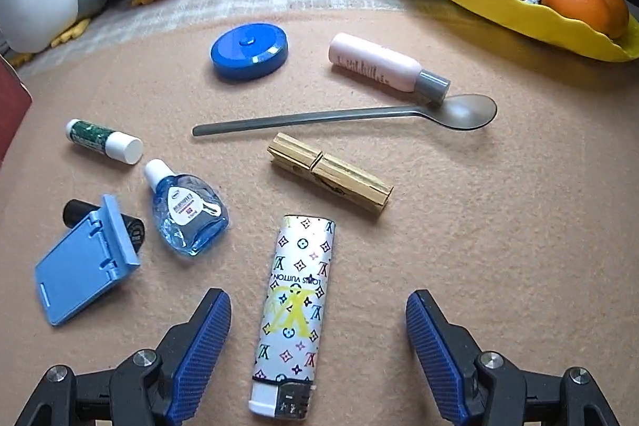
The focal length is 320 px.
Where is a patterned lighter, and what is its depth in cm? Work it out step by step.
Position in the image: (296, 294)
Endpoints: (263, 313), (322, 321)
Size in pixels = sqrt((322 - 263)**2 + (321 - 313)**2) = 60 px
Physical size ~ 2.3 cm
Depth = focal length * physical size / size in pixels = 320 * 2.3 / 60 = 12.3 cm
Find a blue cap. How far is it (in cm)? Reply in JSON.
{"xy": [252, 50], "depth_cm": 17.7}
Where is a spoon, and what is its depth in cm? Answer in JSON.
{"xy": [462, 111], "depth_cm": 15.3}
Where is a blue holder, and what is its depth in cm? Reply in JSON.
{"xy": [95, 256], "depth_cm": 12.3}
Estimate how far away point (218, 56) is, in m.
0.178
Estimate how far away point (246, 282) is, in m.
0.133
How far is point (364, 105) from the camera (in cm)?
17.0
